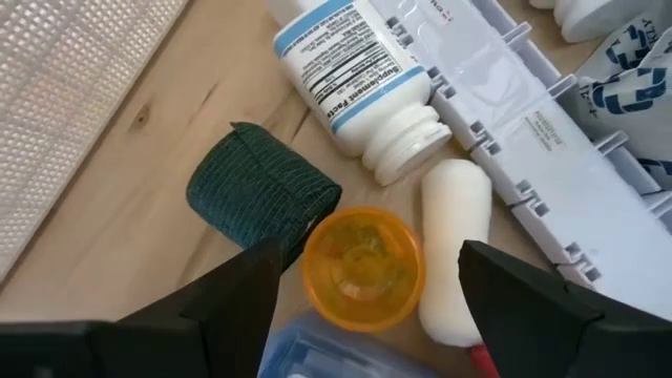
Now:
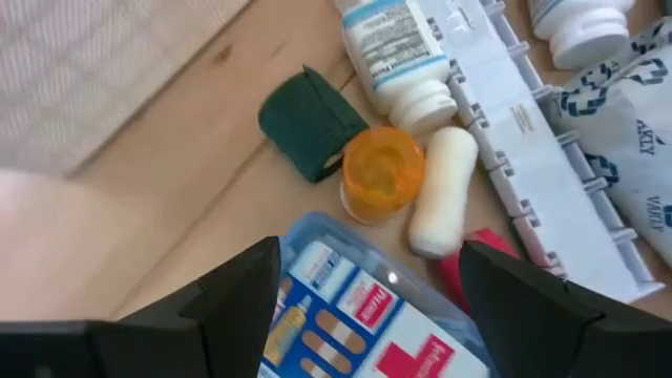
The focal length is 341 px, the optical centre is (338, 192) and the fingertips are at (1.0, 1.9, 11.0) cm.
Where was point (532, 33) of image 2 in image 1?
[528, 2]
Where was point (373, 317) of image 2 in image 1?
out of view
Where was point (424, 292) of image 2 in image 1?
out of view
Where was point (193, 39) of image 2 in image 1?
[96, 110]
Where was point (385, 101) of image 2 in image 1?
[354, 143]
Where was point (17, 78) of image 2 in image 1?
out of view
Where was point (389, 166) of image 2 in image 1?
[373, 254]
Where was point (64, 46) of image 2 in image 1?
out of view
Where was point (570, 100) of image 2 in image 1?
[607, 92]
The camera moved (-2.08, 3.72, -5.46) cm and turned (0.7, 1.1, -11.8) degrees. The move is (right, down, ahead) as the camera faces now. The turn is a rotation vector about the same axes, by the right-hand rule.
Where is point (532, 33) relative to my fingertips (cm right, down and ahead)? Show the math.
Match in image 1: (528, 2)
Lens distortion: small
With the camera's turn undone = (528, 2) rotated by (-0.7, -1.1, 11.8) degrees = (552, 51)
Disparity in x = 552 − 532 = 20 px
Pixels from centre = 552 − 338 = 214 px
Depth = (focal length × move right − pixels from centre × move ahead) / disparity = (341 × (-2.08) − 214 × (-5.46)) / 20 = (-709.28 − (-1168.44)) / 20 = 459.16 / 20 = 23.0 cm
Right of the camera ≈ 13.2 cm
Down from the camera ≈ -10.9 cm
From the fingertips = (right, down, depth) − fingertips = (13.2, -10.9, 23.0) − (1.0, 1.9, 11.0) = (12.2, -12.8, 12.0) cm
Between the fingers? no
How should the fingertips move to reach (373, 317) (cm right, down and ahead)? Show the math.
Match in image 1: out of view, so can't triangulate
Estimated depth ≈ 17.1 cm
Right of the camera = (x − centre x) × depth / focal length = (373 − 338) × 17.1 / 341 = 1.8 cm
Down from the camera = (y − centre y) × depth / focal length = (317 − 192) × 17.1 / 341 = 6.3 cm
From the fingertips = (right, down, depth) − fingertips = (1.8, 6.3, 17.1) − (1.0, 1.9, 11.0) = (0.8, 4.4, 6.1) cm
Between the fingers? no
